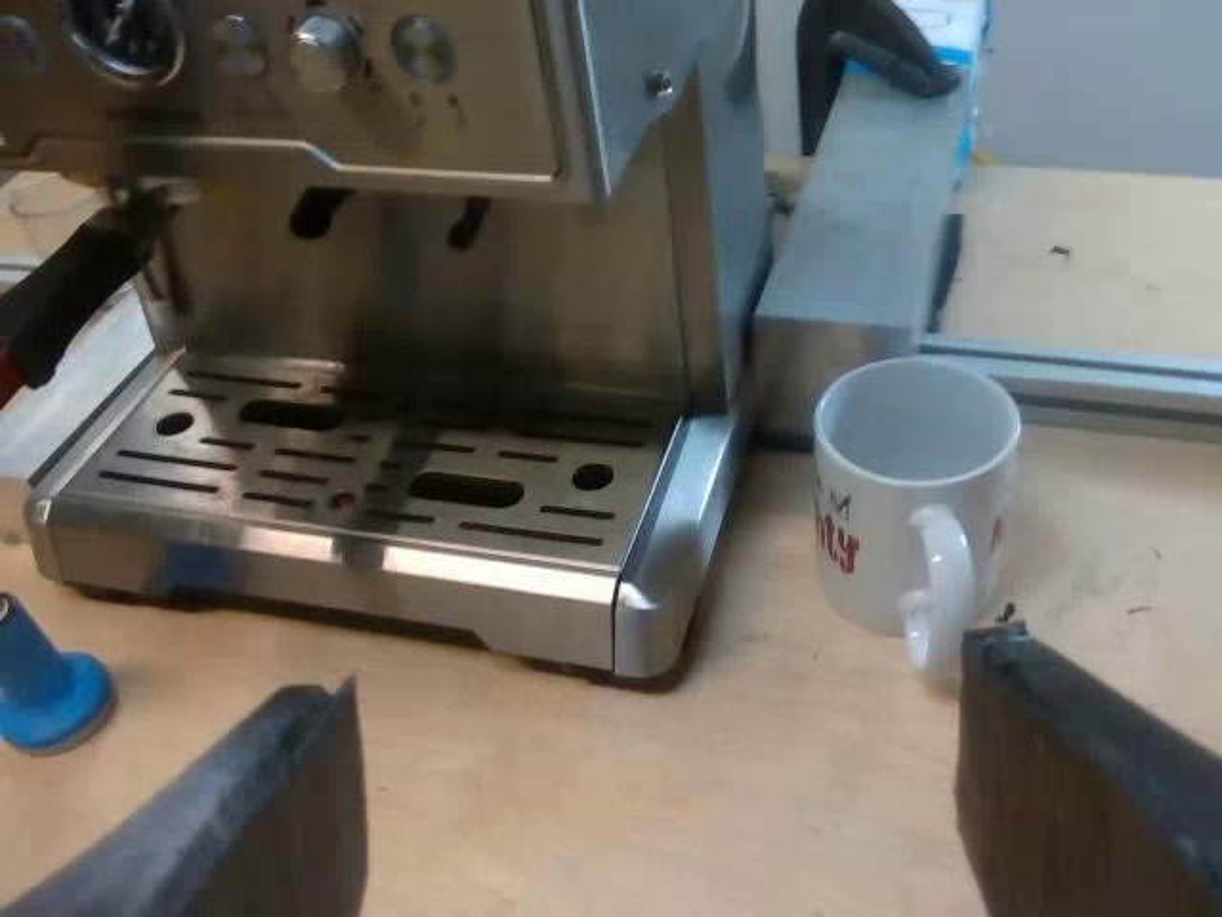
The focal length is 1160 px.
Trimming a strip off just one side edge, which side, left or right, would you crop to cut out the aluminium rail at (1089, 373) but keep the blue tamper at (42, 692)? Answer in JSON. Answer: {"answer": "right"}
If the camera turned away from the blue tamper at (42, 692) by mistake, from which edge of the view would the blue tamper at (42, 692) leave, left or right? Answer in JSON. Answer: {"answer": "left"}
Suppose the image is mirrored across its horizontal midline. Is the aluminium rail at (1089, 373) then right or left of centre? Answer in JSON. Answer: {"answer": "right"}
